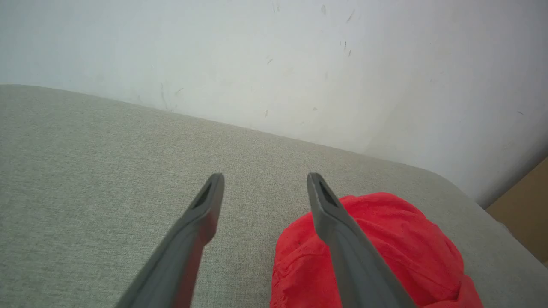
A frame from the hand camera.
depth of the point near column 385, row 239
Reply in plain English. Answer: Along the camera's viewing axis, the point near column 385, row 239 is 8.5 inches out.
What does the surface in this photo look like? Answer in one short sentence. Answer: It is a plain grey surface with a fabric-like texture, next to a scuffed white wall.
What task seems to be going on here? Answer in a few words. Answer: Probably picking up the red fabric
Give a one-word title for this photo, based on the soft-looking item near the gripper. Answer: Cloth
